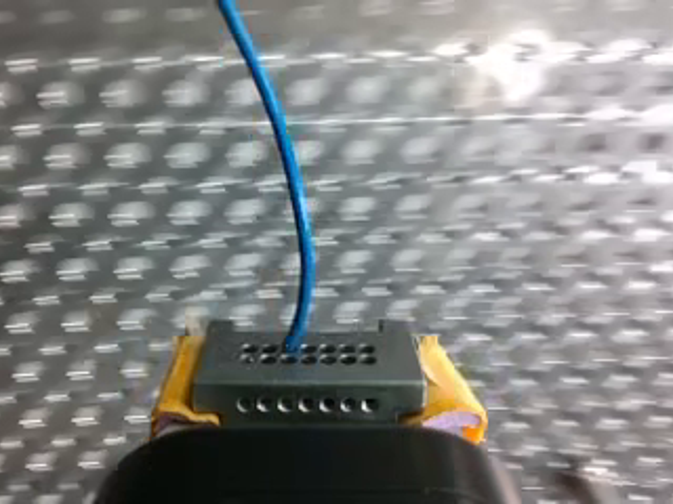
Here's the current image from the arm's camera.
<question>Which is at less depth: pixel (282,393) or pixel (598,116)?</question>
<answer>pixel (282,393)</answer>
<question>Depth reading at the dark grey perforated block near (308,364)? Give it in mm. Roughly is fine.</question>
<answer>about 111mm</answer>
<question>Depth to pixel (627,223), please. Give it in mm. Roughly is fine.</question>
<answer>about 237mm</answer>
<question>Give the depth of pixel (427,34) relative to the camera. Give it in mm. Roughly is fine.</question>
<answer>about 209mm</answer>
<question>Out of pixel (383,349) and pixel (467,219), which one is the farther away?</question>
<answer>pixel (467,219)</answer>
<question>From where this photo was taken, how far away is pixel (169,274)? Give it in mm. Roughly is fine.</question>
<answer>about 226mm</answer>
<question>The dark grey perforated block near (308,364) is how far from pixel (467,219)? Give it in mm. Roughly is fine.</question>
<answer>about 134mm</answer>
<question>If you stretched a string from pixel (598,116) straight to pixel (169,274), how long would it be? Give it in mm. Roughly is fine.</question>
<answer>about 158mm</answer>
